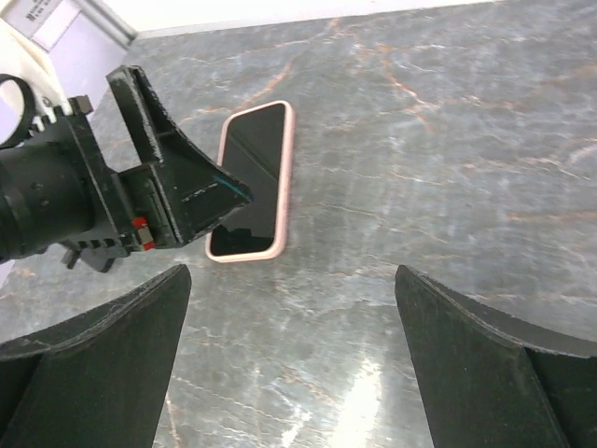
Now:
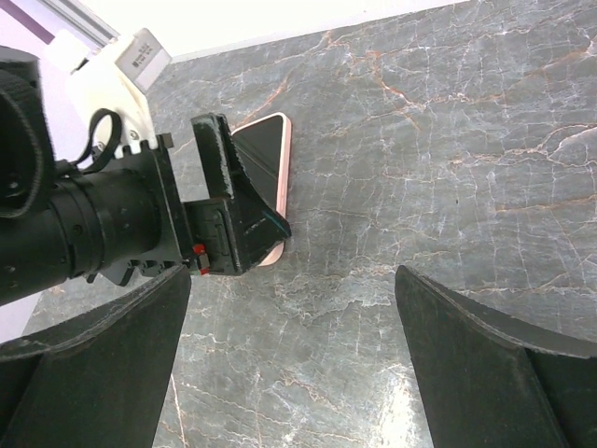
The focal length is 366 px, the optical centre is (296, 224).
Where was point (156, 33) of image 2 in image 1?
[142, 1]
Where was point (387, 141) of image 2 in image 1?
[397, 139]
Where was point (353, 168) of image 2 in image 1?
[360, 164]
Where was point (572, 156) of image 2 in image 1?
[584, 169]
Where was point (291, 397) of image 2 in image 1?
[293, 394]
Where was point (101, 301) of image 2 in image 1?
[79, 287]
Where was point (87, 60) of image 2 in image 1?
moved
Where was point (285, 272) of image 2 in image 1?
[287, 267]
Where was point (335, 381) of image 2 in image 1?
[339, 379]
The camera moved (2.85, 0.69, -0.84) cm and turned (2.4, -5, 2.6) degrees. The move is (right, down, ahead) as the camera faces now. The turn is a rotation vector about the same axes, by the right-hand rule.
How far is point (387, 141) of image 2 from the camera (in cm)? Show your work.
In image 1: (397, 139)
Lens distortion: small
Without the rotation = (397, 139) rotated by (-2.4, 5, -2.6) degrees = (427, 148)
Disparity in x = 427 - 387 = 40 px
Pixels from centre = 427 - 296 = 131 px
Depth = (focal length * move right - pixels from centre * move ahead) / disparity = (366 * 2.85 - 131 * (-0.84)) / 40 = (1043.1 - (-110.04)) / 40 = 1153.14 / 40 = 28.8 cm
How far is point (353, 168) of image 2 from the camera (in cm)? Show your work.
In image 1: (360, 164)
Lens distortion: small
Without the rotation = (360, 164) rotated by (-2.4, 5, -2.6) degrees = (390, 175)
Disparity in x = 390 - 353 = 37 px
Pixels from centre = 390 - 296 = 94 px
Depth = (focal length * move right - pixels from centre * move ahead) / disparity = (366 * 2.85 - 94 * (-0.84)) / 37 = (1043.1 - (-78.96)) / 37 = 1122.06 / 37 = 30.3 cm
